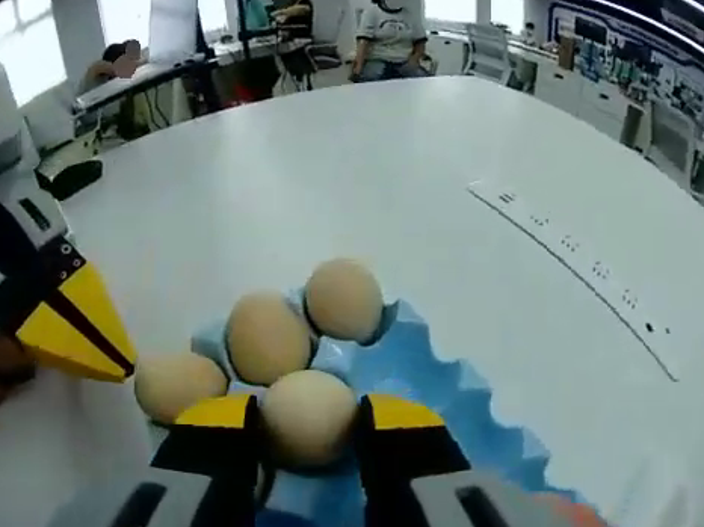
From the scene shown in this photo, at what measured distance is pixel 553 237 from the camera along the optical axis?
10.29 inches

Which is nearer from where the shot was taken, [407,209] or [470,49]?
[407,209]

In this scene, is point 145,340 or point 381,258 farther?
point 381,258

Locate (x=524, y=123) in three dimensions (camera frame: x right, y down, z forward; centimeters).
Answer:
(34.2, -26.1, 50.6)

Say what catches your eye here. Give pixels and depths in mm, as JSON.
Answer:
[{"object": "white bench", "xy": [425, 175], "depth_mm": 332}, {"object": "blue egg tray", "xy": [456, 396], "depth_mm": 133}]

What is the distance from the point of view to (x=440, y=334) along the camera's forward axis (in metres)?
0.192

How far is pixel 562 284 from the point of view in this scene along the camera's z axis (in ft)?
0.721

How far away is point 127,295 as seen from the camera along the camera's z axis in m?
0.206

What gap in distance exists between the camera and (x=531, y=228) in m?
0.270

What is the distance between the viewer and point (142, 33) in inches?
98.78

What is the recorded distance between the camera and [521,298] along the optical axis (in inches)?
8.33

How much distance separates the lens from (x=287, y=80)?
6.021 feet

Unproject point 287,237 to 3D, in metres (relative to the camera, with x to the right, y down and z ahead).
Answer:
(-0.052, -0.021, 0.257)

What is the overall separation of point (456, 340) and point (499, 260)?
89 millimetres

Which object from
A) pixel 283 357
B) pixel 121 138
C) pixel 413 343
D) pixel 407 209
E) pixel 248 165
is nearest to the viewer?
pixel 283 357

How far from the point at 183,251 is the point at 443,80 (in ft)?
2.543

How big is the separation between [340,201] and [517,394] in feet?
0.724

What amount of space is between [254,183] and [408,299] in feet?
0.688
